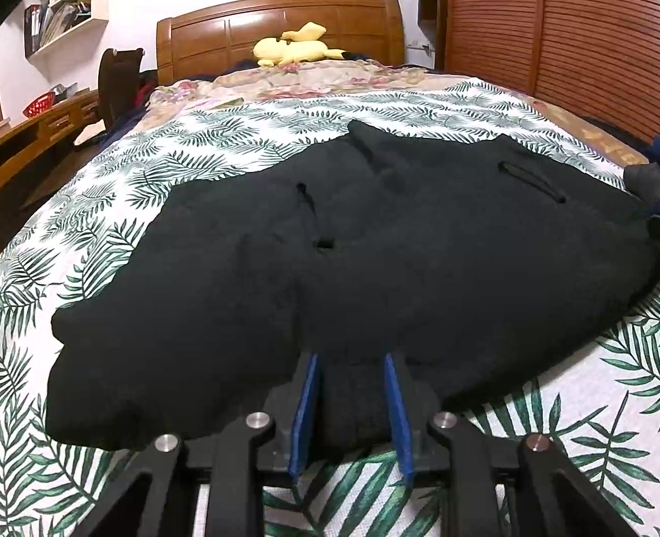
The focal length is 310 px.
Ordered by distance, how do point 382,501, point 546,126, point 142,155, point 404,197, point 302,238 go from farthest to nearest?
point 546,126 > point 142,155 > point 404,197 > point 302,238 > point 382,501

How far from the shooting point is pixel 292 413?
8.2 centimetres

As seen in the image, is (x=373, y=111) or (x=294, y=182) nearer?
(x=294, y=182)

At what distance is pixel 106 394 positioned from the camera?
0.343 ft

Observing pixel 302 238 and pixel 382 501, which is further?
pixel 302 238

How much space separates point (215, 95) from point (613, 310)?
4.565 ft

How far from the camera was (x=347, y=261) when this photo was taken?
0.16 m

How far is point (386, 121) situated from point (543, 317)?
0.52 metres

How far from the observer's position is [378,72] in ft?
4.09

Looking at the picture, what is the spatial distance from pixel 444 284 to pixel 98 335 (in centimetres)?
17.4

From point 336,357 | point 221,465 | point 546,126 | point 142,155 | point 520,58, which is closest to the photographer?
point 221,465

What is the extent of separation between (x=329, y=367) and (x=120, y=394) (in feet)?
0.32

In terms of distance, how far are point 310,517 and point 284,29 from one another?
1.93 metres

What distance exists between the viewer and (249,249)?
156 mm

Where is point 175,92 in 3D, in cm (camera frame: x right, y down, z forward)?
(-74.5, -83.1, 115.0)

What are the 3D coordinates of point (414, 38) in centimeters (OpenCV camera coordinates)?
(53.3, -157.2, 160.5)

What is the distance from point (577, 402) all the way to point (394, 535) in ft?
0.36

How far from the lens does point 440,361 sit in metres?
0.12

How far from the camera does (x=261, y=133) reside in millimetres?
508

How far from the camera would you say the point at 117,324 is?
0.12 m

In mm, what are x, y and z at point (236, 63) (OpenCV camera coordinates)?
(-533, -1123, 1366)

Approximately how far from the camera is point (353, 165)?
27.0 cm

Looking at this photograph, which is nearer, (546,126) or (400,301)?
(400,301)
